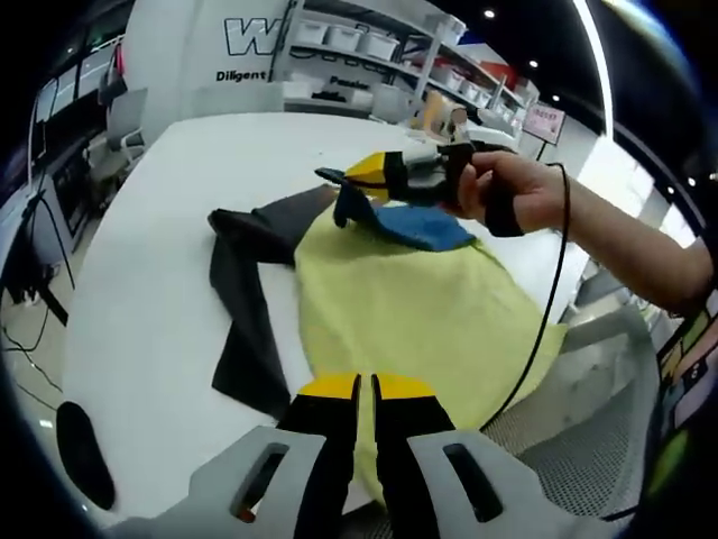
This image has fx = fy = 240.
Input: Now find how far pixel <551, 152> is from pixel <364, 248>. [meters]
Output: 2.600 meters
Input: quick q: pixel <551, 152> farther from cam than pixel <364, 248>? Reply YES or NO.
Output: YES
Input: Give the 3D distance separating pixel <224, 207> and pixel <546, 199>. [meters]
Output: 0.387 meters
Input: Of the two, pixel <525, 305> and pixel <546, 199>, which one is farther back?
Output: pixel <525, 305>
